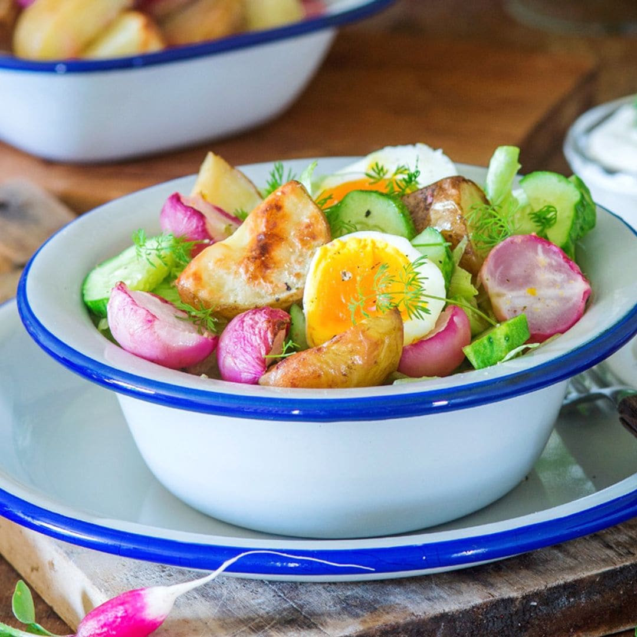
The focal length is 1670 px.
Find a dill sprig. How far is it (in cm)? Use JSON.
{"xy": [403, 294], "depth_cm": 50.4}
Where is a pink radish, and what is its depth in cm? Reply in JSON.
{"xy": [156, 328], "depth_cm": 50.5}
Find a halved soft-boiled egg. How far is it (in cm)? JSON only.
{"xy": [371, 286], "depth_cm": 51.3}
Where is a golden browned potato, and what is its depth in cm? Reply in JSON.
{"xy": [259, 257], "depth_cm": 52.6}
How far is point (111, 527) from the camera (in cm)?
49.0
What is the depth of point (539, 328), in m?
0.522
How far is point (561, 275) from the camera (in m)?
0.525
